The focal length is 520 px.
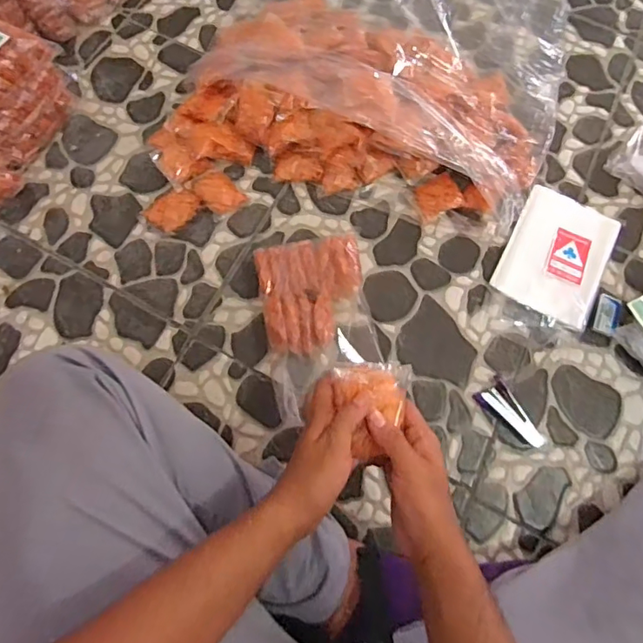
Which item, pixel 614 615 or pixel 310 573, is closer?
pixel 614 615

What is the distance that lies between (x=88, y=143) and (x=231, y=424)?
0.479 metres

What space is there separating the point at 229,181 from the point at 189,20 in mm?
334

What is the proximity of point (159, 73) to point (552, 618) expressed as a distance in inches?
34.94

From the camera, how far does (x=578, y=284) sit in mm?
726

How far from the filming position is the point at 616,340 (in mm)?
721

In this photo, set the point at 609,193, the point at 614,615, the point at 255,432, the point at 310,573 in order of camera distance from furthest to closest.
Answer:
1. the point at 609,193
2. the point at 255,432
3. the point at 310,573
4. the point at 614,615

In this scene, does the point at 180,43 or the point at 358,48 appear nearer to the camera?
the point at 358,48

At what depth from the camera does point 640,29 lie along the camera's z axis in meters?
0.842

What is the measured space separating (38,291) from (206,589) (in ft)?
1.573

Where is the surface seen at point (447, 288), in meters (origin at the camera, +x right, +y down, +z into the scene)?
(0.179, -0.054, 0.740)

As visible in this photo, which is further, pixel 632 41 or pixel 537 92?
pixel 632 41

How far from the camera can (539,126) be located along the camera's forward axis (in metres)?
0.732

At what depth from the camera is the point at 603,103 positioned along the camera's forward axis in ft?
2.654

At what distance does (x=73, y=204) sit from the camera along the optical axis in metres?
0.758

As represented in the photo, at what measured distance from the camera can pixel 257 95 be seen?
72.4cm

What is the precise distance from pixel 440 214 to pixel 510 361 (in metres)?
0.227

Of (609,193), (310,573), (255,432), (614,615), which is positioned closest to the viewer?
(614,615)

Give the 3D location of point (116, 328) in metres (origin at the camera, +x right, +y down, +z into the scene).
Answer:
(-0.273, 0.001, 0.717)

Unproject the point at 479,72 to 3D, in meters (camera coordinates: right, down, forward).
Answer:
(0.264, -0.415, 0.801)

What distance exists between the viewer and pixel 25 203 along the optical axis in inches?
29.49

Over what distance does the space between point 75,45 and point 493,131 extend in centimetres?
70.7

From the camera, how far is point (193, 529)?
0.542m
